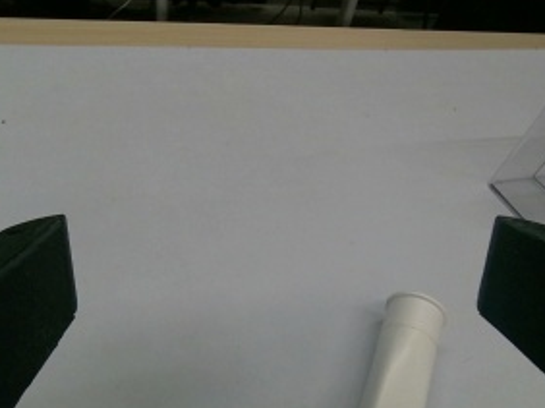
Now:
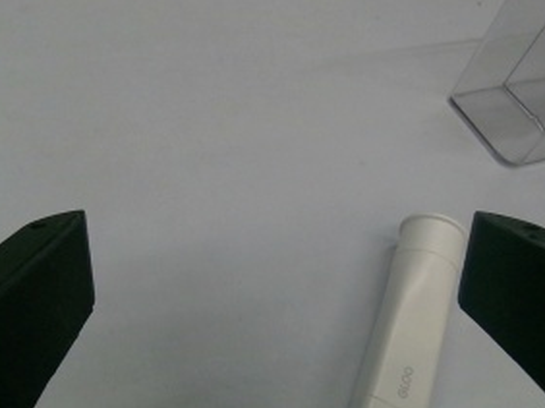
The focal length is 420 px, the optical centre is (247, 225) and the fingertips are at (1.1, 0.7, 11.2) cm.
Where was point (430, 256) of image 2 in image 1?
[414, 331]
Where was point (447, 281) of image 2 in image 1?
[428, 355]
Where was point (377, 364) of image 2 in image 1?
out of view
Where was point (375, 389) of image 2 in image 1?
out of view
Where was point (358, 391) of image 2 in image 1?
out of view
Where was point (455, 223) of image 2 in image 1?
[435, 302]
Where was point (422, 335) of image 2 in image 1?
[406, 403]
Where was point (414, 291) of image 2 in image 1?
[399, 363]
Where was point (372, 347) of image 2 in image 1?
out of view
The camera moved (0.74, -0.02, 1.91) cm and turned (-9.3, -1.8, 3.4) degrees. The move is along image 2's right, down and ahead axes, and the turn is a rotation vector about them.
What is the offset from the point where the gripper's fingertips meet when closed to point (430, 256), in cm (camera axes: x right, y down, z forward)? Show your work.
Match in image 1: (414, 331)
Lens distortion: small
Without the rotation = (414, 331) rotated by (9.3, 1.8, -3.4) degrees = (429, 251)
Parallax in y = 251 - 256 = -5 px, too small to triangulate
Estimated depth ≈ 15.5 cm
Right of the camera = (x - centre x) · depth / focal length = (430 - 247) · 15.5 / 420 = 6.8 cm
Down from the camera = (y - centre y) · depth / focal length = (256 - 225) · 15.5 / 420 = 1.1 cm
Offset = (right, down, depth) - fingertips = (6.8, 1.1, 15.5) - (1.1, 0.7, 11.2) = (5.7, 0.4, 4.3) cm
Is that point where the fingertips would close? no
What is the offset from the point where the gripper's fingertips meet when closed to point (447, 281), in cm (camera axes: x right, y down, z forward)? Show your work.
Match in image 1: (428, 355)
Lens distortion: small
Without the rotation = (428, 355) rotated by (9.3, 1.8, -3.4) degrees = (443, 274)
Parallax in y = 274 - 281 = -7 px, too small to triangulate
Estimated depth ≈ 15.2 cm
Right of the camera = (x - centre x) · depth / focal length = (447 - 247) · 15.2 / 420 = 7.2 cm
Down from the camera = (y - centre y) · depth / focal length = (281 - 225) · 15.2 / 420 = 2.0 cm
Offset = (right, down, depth) - fingertips = (7.2, 2.0, 15.2) - (1.1, 0.7, 11.2) = (6.1, 1.3, 4.0) cm
Is that point where the fingertips would close? no
